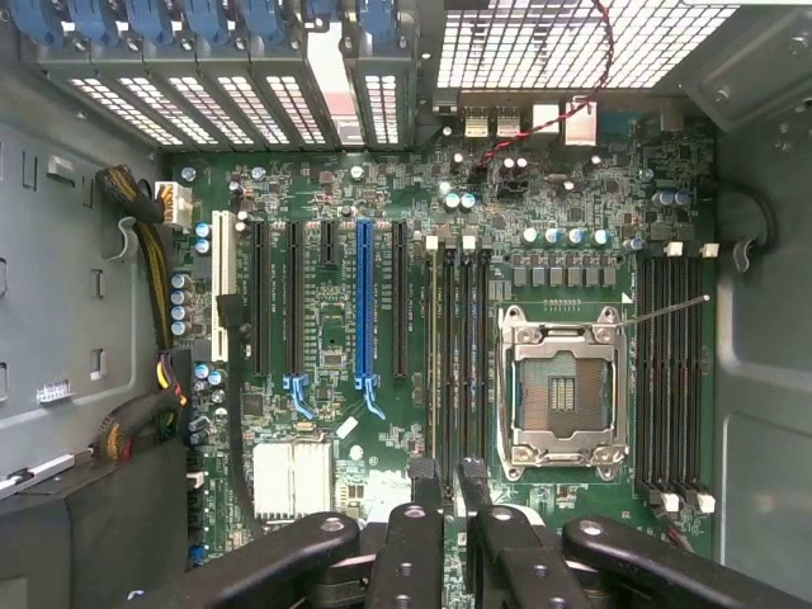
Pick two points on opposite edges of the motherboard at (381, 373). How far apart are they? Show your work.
True span ~ 30.6 cm
Opposite edges: (194, 390), (711, 345)
Span in pixels = sqrt((711 - 194)**2 + (390 - 345)**2) = 519 px
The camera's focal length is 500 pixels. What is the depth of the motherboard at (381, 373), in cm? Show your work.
Depth = focal length * true span / span in pixels = 500 * 30.6 / 519 = 29.5 cm
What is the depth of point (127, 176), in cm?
23.2
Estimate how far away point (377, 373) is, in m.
0.30
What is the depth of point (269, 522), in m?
0.29
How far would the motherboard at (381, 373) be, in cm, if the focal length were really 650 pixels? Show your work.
Depth = focal length * true span / span in pixels = 650 * 30.6 / 519 = 38.3 cm
